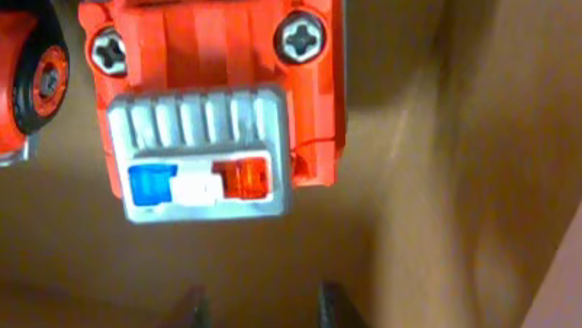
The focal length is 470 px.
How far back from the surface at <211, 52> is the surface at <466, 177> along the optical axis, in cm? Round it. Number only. 3
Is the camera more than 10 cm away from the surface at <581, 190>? no
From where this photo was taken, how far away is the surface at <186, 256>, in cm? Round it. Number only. 18
